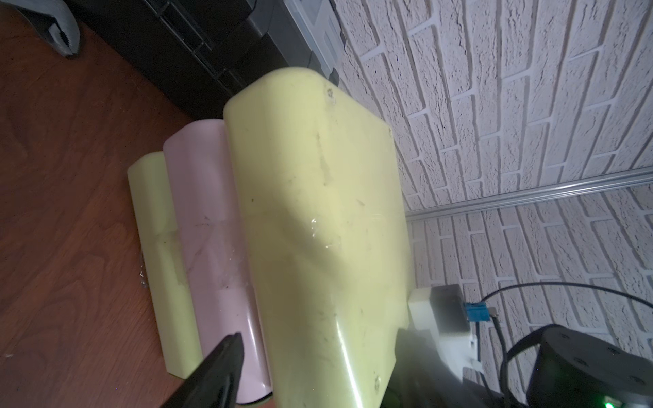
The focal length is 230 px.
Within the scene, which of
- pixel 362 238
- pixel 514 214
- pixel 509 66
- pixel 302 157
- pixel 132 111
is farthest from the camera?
pixel 514 214

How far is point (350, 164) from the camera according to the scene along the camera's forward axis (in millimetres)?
152

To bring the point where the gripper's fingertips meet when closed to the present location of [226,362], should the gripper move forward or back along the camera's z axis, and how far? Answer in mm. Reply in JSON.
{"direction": "back", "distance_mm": 18}

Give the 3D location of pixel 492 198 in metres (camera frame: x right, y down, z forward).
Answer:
(0.548, -0.027, 0.736)

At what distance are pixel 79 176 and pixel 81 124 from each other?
0.161 ft

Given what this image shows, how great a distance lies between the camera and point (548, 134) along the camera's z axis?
0.54 metres

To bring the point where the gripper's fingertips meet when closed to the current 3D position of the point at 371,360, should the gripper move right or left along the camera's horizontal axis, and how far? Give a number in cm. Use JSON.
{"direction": "right", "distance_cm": 3.0}

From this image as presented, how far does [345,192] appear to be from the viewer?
0.14 m

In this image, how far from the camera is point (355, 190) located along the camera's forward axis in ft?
0.50

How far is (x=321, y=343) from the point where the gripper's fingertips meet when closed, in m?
0.04

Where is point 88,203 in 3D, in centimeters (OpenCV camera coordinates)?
(-22.0, -0.4, 21.4)

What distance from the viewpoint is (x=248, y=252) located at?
0.480ft

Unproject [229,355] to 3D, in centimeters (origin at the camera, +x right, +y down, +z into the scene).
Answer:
(-3.2, 4.8, 8.0)

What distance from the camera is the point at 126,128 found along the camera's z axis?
0.824 ft

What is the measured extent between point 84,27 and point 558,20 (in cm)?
66.2

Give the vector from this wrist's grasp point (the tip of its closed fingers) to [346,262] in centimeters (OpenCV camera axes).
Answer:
(1.3, -2.0, 3.7)

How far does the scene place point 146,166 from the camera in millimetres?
207

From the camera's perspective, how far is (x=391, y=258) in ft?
0.66

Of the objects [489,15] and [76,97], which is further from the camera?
[489,15]

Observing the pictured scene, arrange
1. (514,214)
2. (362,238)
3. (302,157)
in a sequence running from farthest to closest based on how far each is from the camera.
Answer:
(514,214)
(362,238)
(302,157)

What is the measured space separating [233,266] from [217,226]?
0.03 m

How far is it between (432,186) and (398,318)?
64.8 cm

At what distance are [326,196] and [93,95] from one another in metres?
0.28

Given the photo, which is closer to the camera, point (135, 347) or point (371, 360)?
point (371, 360)

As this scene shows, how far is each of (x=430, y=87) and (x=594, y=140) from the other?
1.384ft

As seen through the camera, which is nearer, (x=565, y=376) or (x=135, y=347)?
(x=565, y=376)

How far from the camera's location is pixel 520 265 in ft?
2.12
